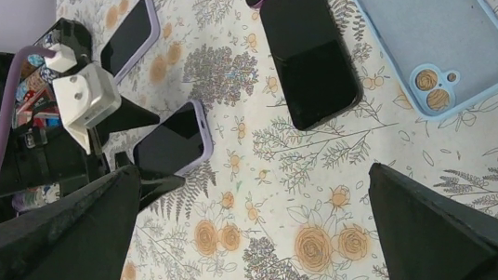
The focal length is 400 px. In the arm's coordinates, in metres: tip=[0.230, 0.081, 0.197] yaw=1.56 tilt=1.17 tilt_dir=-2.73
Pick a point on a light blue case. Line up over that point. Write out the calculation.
Light blue case: pixel (436, 27)
Spot straight below the gripper: (442, 169)
Error right in the image ≈ 0.003 m
Error up in the image ≈ 0.105 m
Image right, in the arm's axes = (cos(yaw), sin(yaw)) = (cos(1.56), sin(1.56)) = (0.011, 1.000)
Image up, in the arm's axes = (-sin(yaw), cos(yaw)) = (-1.000, 0.011)
Move = error right × image right + error up × image up = 0.003 × (0.011, 1.000) + 0.105 × (-1.000, 0.011) = (-0.105, 0.004) m
Goal = tip + move = (0.230, 0.081) + (-0.105, 0.004) = (0.125, 0.085) m
Length of the move = √((-0.105)² + 0.004²) = 0.105 m
Lined up before moving (within 0.02 m)? 0.105 ≥ 0.02, so no
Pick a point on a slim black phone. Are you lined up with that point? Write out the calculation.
Slim black phone: pixel (321, 88)
Spot straight below the gripper: (442, 169)
Error right in the image ≈ -0.096 m
Error up in the image ≈ 0.071 m
Image right, in the arm's axes = (cos(yaw), sin(yaw)) = (cos(1.56), sin(1.56)) = (0.011, 1.000)
Image up, in the arm's axes = (-sin(yaw), cos(yaw)) = (-1.000, 0.011)
Move = error right × image right + error up × image up = -0.096 × (0.011, 1.000) + 0.071 × (-1.000, 0.011) = (-0.072, -0.095) m
Goal = tip + move = (0.230, 0.081) + (-0.072, -0.095) = (0.158, -0.014) m
Length of the move = √((-0.072)² + (-0.095)²) = 0.119 m
Lined up (within 0.02 m)? 0.119 ≥ 0.02, so no
